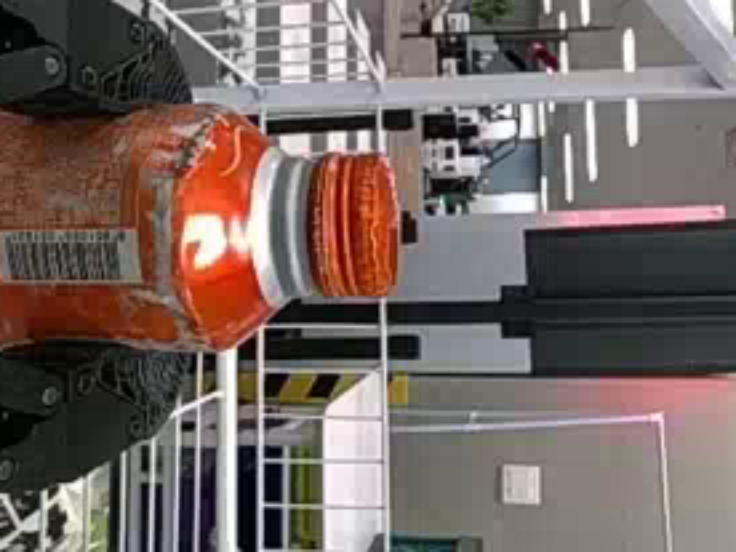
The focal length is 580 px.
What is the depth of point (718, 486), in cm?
177.0
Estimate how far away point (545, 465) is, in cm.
186.4
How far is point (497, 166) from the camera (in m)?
8.026
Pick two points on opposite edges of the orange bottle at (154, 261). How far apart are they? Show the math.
True size ≈ 6.1 cm
Opposite edges: (154, 105), (154, 348)
Apparent size = 348 − 105 = 243 px
